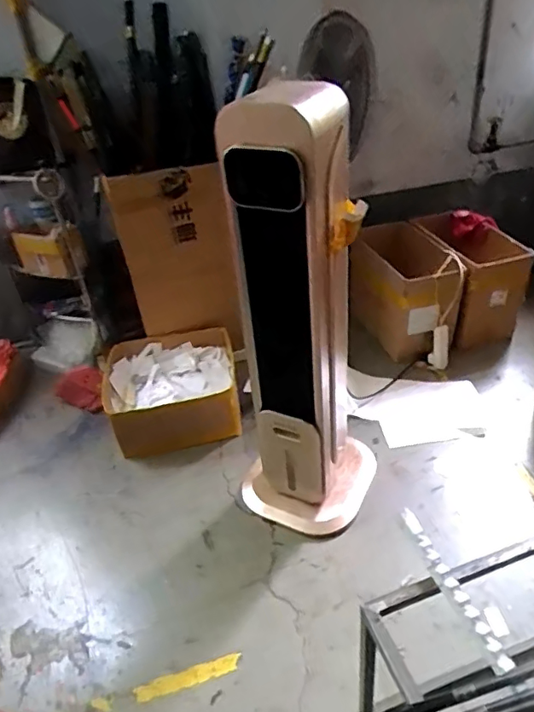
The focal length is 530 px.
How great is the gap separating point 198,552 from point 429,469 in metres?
0.75

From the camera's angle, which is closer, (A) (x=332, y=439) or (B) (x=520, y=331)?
(A) (x=332, y=439)

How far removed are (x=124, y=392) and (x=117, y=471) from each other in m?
0.31

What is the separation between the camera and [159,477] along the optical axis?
1.75m

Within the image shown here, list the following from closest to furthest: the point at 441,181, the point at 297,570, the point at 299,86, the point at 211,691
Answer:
the point at 299,86 < the point at 211,691 < the point at 297,570 < the point at 441,181

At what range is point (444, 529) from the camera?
150.0 cm

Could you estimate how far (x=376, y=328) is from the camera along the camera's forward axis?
203.6 centimetres

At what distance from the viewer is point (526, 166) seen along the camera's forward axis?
2.19 meters

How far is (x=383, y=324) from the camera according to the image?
79.65 inches

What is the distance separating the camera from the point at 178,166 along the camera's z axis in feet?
5.63

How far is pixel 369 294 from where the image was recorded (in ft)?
6.45

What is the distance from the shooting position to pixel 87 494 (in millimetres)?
1710

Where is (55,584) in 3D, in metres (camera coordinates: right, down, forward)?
(-0.584, 0.631, 1.470)

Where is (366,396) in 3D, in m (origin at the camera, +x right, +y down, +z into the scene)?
(0.366, 0.148, 1.956)

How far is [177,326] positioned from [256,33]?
1.06 m

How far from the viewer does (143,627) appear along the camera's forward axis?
53.58 inches

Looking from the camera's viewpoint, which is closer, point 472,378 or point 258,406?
point 258,406

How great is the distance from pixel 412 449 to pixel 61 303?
4.613 feet

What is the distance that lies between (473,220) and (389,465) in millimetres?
1080

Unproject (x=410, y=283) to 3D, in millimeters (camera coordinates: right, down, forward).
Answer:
(518, -261, 1912)

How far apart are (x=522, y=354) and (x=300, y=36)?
1356 mm

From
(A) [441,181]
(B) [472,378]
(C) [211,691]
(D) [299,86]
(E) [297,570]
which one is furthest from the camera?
(A) [441,181]

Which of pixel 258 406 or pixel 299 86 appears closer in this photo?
pixel 299 86
